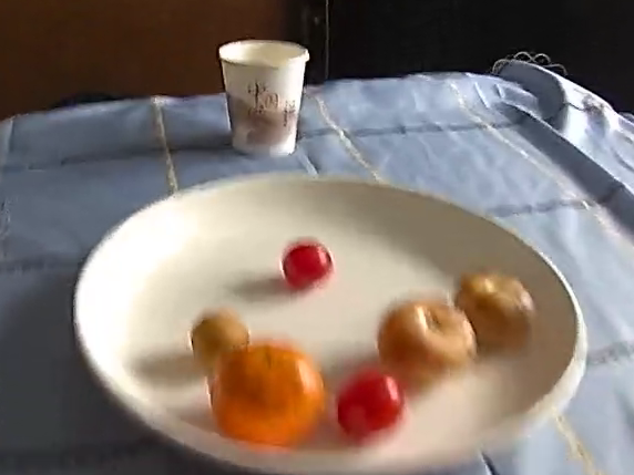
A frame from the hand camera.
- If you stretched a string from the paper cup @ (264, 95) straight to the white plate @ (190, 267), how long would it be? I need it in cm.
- ~19.8 centimetres
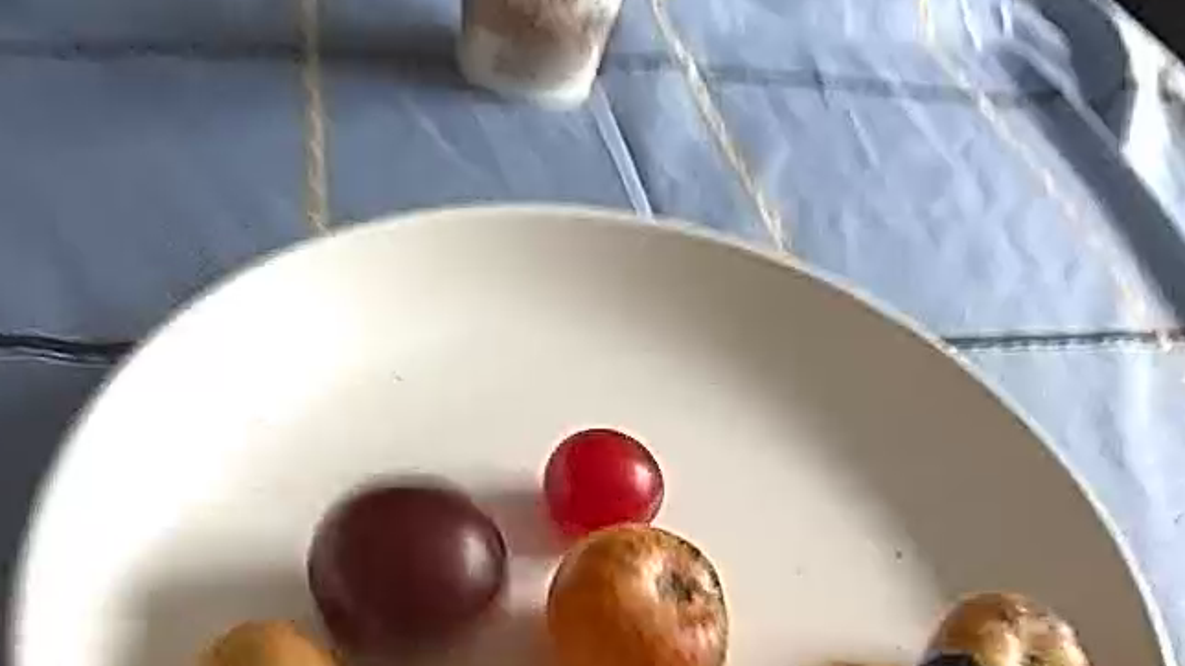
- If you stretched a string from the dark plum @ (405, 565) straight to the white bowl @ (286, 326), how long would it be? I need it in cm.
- ~8.0 centimetres
